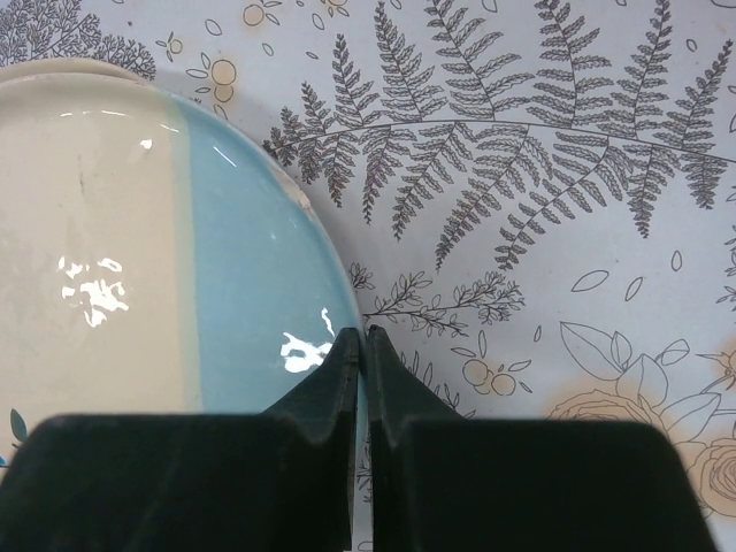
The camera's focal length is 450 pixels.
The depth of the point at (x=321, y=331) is 157mm.
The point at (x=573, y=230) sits 149mm from the camera.
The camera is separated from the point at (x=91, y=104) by 166mm.
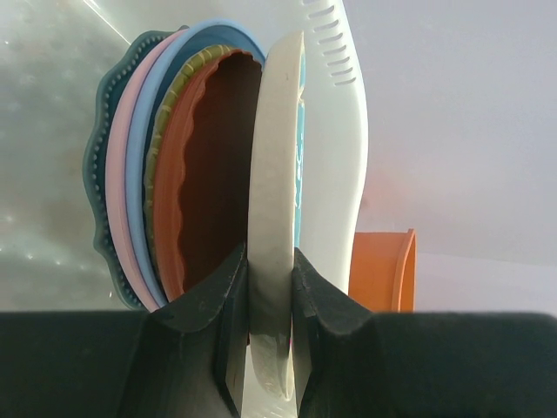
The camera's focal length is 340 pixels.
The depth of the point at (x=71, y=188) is 224mm.
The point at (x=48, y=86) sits 208mm from the camera.
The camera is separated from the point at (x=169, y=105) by 142mm.
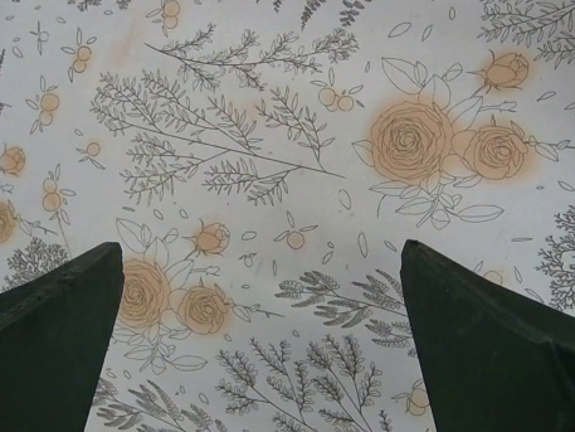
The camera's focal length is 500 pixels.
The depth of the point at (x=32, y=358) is 90mm.
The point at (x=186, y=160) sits 274mm from the camera.
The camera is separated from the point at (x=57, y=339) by 101mm.
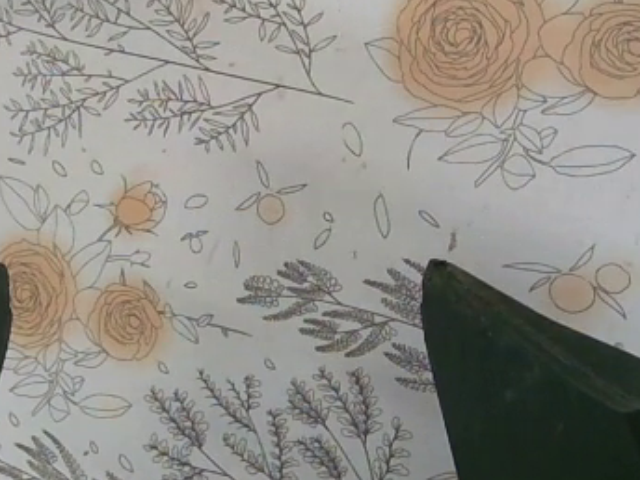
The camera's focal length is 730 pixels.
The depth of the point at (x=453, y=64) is 215mm.
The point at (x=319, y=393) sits 230mm from the camera.
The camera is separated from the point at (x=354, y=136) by 223mm.
